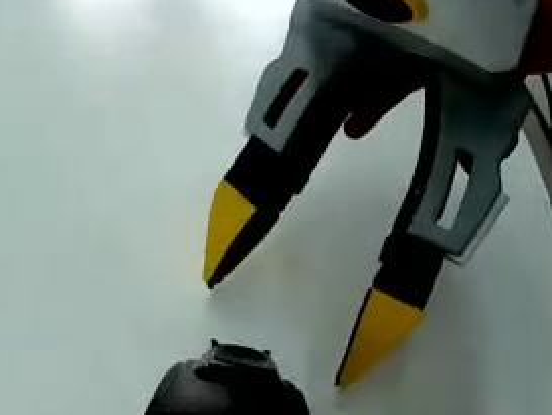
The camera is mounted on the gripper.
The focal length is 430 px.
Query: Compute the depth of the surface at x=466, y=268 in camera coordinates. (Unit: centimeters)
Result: 23.7 centimeters
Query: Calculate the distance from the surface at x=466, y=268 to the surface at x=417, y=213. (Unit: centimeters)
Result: 11.0 centimeters
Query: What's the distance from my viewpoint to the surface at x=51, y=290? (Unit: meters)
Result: 0.186 meters
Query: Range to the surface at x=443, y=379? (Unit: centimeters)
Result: 18.8 centimeters
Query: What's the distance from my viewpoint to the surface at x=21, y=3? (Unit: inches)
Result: 17.4 inches
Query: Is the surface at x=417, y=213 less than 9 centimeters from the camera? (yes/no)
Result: No
